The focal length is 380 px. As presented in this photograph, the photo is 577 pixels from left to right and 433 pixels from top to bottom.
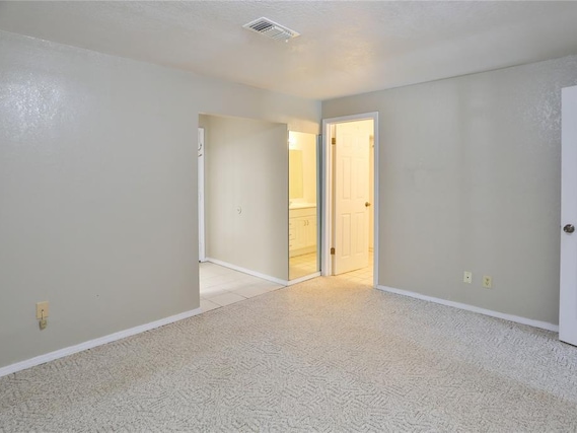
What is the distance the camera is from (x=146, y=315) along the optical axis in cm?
325

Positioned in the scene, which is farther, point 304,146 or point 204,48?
point 304,146

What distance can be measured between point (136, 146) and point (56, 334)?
1.52 meters

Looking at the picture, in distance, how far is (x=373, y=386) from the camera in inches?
89.6

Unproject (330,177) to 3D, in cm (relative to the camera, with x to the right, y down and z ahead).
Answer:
(53, -49, 474)

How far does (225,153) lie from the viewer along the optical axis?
5281 mm

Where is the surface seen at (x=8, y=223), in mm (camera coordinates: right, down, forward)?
(-1827, 46, 2530)

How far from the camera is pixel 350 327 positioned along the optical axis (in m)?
3.22

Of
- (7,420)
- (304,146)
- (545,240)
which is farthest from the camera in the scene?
(304,146)

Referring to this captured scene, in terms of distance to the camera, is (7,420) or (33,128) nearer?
(7,420)

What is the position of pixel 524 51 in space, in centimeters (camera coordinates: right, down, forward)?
(181, -126, 280)

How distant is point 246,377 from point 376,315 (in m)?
1.51

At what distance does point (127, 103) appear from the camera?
9.99 feet

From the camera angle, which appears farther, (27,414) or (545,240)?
(545,240)

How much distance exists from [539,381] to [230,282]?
3.32 metres

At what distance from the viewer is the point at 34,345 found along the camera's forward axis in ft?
8.75

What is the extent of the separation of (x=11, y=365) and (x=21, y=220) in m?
0.96

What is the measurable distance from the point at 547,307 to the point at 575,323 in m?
0.38

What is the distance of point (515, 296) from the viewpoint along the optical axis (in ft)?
10.7

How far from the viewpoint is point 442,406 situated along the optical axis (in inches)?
81.4

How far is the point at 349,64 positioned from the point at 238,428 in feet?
9.10

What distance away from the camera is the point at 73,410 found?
2.12 meters

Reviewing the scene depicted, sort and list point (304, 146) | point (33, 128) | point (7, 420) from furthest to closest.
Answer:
point (304, 146) > point (33, 128) > point (7, 420)
